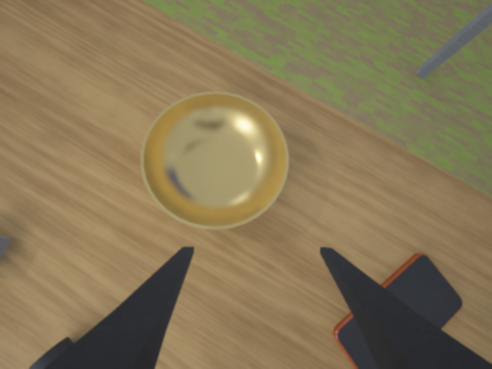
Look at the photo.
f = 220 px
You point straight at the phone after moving 18.7 cm right and 10.2 cm down.
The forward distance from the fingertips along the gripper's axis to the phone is 7.2 cm.
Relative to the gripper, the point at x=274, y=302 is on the right.
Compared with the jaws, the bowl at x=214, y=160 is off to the left.
